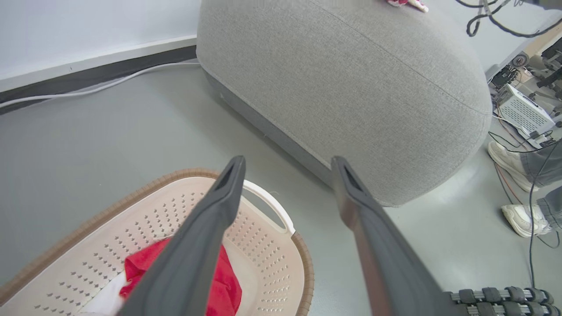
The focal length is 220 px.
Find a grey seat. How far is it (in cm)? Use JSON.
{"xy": [351, 79], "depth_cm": 29.2}
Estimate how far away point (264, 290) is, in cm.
28.7
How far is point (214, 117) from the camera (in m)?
0.49
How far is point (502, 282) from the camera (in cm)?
46.6
